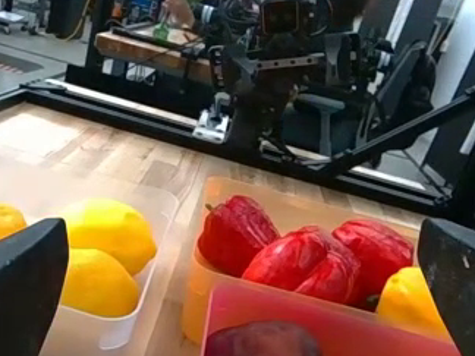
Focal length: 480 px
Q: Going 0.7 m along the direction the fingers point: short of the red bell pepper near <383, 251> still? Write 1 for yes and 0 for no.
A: 0
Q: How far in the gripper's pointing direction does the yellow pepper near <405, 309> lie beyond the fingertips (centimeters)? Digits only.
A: 21.4
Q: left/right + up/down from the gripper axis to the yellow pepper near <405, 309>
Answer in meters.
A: 0.147 to the right and 0.182 down
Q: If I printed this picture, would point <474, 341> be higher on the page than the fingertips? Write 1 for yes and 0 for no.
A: 0
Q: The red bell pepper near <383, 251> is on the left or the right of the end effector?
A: right
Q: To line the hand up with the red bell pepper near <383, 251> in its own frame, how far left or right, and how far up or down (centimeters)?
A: 15.0 to the right and 16.8 down
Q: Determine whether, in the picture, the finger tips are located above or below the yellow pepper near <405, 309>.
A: above
